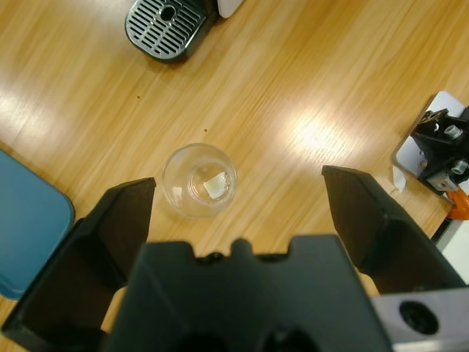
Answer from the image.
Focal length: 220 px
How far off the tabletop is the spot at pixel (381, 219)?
approximately 21.1 centimetres
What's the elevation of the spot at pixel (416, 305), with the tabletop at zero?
approximately 23.8 centimetres
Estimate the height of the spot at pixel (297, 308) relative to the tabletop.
approximately 24.3 centimetres
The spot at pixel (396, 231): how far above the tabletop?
approximately 21.2 centimetres
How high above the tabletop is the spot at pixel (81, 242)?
approximately 21.6 centimetres
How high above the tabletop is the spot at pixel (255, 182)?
approximately 0.0 centimetres
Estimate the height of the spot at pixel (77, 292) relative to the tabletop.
approximately 22.0 centimetres
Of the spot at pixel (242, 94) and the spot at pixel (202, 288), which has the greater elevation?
the spot at pixel (202, 288)
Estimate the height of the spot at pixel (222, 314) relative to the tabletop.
approximately 24.4 centimetres
